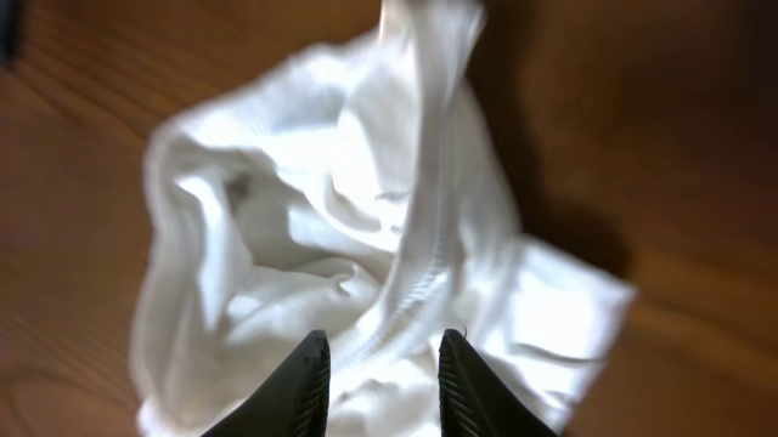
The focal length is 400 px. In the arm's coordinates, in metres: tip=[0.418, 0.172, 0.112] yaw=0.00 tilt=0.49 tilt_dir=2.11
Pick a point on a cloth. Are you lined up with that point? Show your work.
Cloth: pixel (331, 205)
Going straight down, the gripper lands at: (445, 279)
Error right in the image ≈ -0.048 m
Error up in the image ≈ 0.039 m
Image right, in the arm's axes = (cos(yaw), sin(yaw)) = (cos(0.00), sin(0.00)) = (1.000, 0.000)
Image up, in the arm's axes = (-sin(yaw), cos(yaw)) = (0.000, 1.000)
Move = error right · image right + error up · image up = -0.048 · (1.000, 0.000) + 0.039 · (0.000, 1.000) = (-0.048, 0.039) m
New position = tip + move = (0.418, 0.172) + (-0.048, 0.039) = (0.370, 0.211) m
Length of the move = √((-0.048)² + 0.039²) = 0.062 m
Lined up (within 0.02 m)? 0.062 ≥ 0.02, so no
